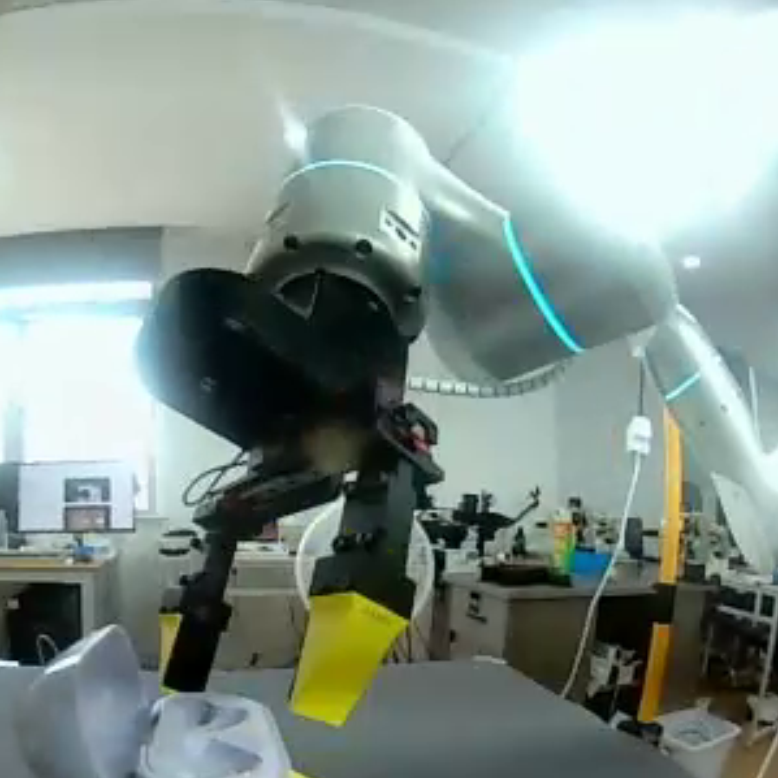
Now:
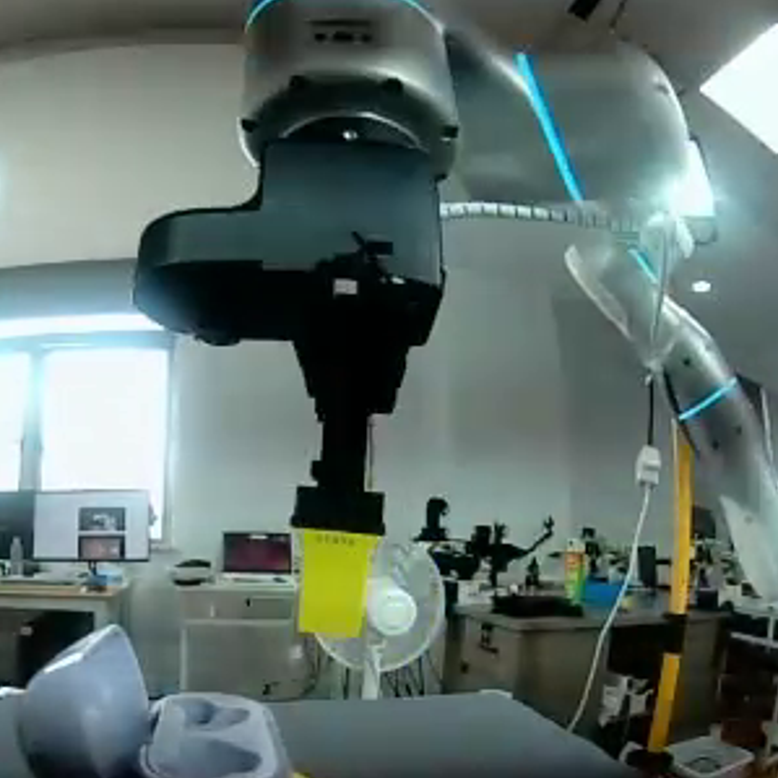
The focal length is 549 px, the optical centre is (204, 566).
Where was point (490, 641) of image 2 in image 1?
[478, 609]
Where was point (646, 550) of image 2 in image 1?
[634, 521]
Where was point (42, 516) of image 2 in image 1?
[27, 488]
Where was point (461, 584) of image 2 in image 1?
[449, 552]
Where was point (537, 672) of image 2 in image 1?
[526, 640]
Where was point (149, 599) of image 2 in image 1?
[135, 569]
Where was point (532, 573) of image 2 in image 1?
[518, 543]
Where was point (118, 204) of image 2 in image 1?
[100, 173]
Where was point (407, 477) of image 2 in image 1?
hidden
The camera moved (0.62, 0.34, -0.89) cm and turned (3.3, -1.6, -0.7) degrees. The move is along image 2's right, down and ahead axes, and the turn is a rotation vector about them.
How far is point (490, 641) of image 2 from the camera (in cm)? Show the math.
In image 1: (478, 609)
Lens distortion: too large to triangulate
Estimated depth ≈ 154.5 cm
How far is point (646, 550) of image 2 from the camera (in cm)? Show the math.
In image 1: (634, 521)
Lens distortion: too large to triangulate
Estimated depth ≈ 231.9 cm
